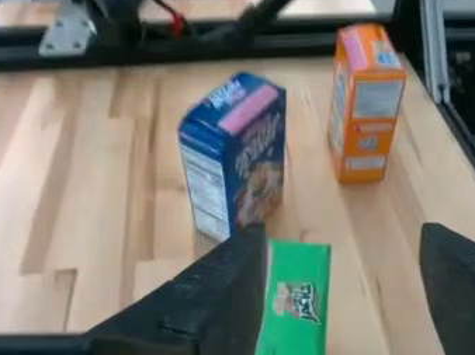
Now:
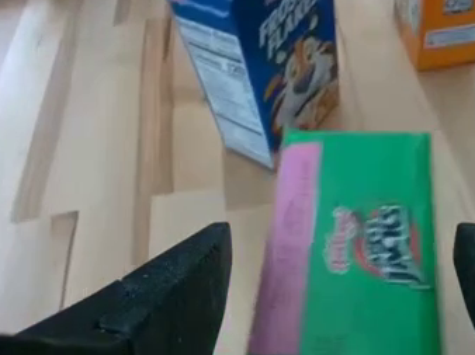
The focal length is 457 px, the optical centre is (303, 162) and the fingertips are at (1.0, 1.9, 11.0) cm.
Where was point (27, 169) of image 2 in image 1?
[33, 232]
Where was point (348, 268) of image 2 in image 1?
[283, 312]
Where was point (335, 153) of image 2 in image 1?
[281, 253]
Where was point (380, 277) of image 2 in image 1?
[298, 317]
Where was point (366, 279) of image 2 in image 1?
[291, 318]
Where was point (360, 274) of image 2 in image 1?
[288, 315]
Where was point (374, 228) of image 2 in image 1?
[297, 293]
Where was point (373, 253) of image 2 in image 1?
[295, 306]
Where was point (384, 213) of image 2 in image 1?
[302, 287]
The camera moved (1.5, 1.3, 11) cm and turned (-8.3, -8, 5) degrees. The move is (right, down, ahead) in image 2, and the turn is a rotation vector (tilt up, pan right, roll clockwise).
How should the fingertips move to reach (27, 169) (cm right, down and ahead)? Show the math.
Same point in image 1: (33, 232)
Lens distortion: small
With the camera's turn undone = (33, 232) rotated by (8.3, 8, -5) degrees = (120, 182)
Parallax in x = 120 − 27 = 93 px
Pixels from centre = 120 − 303 = -183 px
Depth = (focal length × move right − pixels from centre × move ahead) ÷ parallax = (457 × 1.5 − (-183) × 11) ÷ 93 = (685.5 − (-2013)) ÷ 93 = 2698.5 ÷ 93 = 29.0 cm
Right of the camera ≈ -17.7 cm
Down from the camera ≈ 0.4 cm
From the fingertips = (right, down, depth) − fingertips = (-17.7, 0.4, 29.0) − (1.0, 1.9, 11.0) = (-18.7, -1.5, 18.0) cm
Is that point where the fingertips would close? no
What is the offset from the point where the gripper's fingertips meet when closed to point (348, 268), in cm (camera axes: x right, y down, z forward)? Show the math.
Same point in image 1: (283, 312)
Lens distortion: small
With the camera's turn undone = (283, 312) rotated by (8.3, 8, -5) degrees = (357, 240)
Parallax in y = 240 − 268 = -28 px
Pixels from centre = 240 − 162 = 78 px
Depth = (focal length × move down − pixels from centre × move ahead) ÷ parallax = (457 × 1.3 − 78 × 11) ÷ (-28) = (594.1 − 858) ÷ (-28) = -263.9 ÷ (-28) = 9.4 cm
Right of the camera = (x − centre x) × depth ÷ focal length = (348 − 303) × 9.4 ÷ 457 = 0.9 cm
Down from the camera = (y − centre y) × depth ÷ focal length = (268 − 162) × 9.4 ÷ 457 = 2.2 cm
From the fingertips = (right, down, depth) − fingertips = (0.9, 2.2, 9.4) − (1.0, 1.9, 11.0) = (-0.1, 0.3, -1.6) cm
Is that point where the fingertips would close? yes
